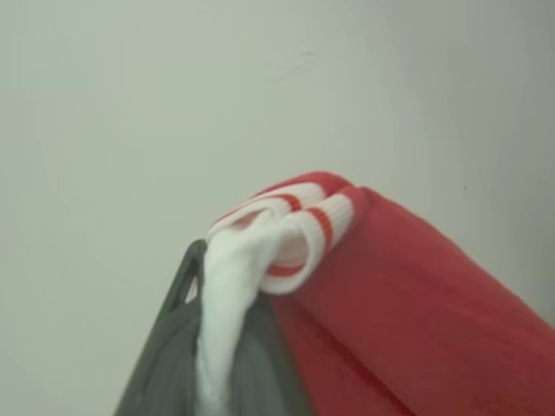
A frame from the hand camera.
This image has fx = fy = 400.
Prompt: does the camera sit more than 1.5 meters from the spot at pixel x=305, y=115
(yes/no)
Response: no

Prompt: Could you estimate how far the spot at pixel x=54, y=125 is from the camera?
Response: 0.446 meters

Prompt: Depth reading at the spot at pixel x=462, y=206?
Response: 0.694 meters

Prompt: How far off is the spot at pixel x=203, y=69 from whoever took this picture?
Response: 0.534 meters

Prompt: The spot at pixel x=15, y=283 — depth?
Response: 0.390 meters

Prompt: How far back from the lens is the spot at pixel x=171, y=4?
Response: 0.527 meters

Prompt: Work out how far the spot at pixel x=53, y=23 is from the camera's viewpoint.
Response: 0.464 meters

